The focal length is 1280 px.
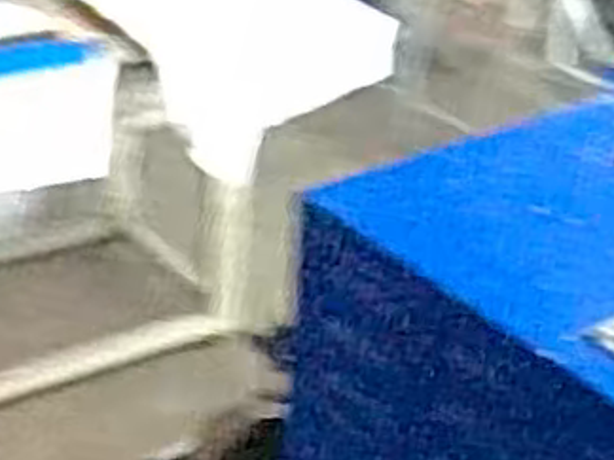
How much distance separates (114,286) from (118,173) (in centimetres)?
22.5

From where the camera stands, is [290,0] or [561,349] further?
[290,0]

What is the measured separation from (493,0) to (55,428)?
1.37 meters

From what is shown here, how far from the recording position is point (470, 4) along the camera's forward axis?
9.521 ft

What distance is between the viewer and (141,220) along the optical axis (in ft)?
8.32

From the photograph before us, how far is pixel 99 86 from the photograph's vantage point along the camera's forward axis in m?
1.77

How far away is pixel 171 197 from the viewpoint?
2.57 metres

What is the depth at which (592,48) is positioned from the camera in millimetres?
2773

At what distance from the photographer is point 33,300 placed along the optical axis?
255.4cm

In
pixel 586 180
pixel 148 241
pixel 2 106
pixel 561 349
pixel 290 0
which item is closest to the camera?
pixel 561 349

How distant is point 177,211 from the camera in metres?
2.56

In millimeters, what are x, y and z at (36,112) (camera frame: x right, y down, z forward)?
(-365, -159, 1748)

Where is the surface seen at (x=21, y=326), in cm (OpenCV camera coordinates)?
(-56.5, 19.2, 255.4)

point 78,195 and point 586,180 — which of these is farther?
point 78,195

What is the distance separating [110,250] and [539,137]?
5.402ft

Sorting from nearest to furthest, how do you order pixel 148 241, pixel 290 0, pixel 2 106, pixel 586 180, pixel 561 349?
pixel 561 349 → pixel 586 180 → pixel 2 106 → pixel 290 0 → pixel 148 241

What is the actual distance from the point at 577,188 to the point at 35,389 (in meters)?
1.59

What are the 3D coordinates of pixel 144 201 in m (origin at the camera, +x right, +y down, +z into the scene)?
(-0.320, -0.056, 2.545)

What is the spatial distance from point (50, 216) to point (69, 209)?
0.05m

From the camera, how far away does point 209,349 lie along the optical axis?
235.3 centimetres

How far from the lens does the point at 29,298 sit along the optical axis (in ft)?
8.38

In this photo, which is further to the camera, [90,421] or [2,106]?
[90,421]

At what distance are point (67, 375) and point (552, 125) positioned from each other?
151.1cm
